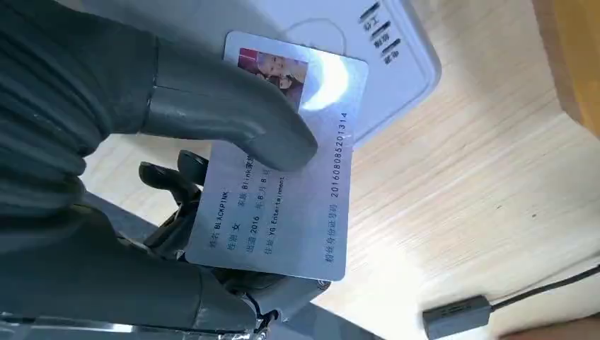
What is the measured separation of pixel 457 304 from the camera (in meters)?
0.322

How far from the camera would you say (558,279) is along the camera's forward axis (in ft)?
1.026

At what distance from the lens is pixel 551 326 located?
0.410 metres
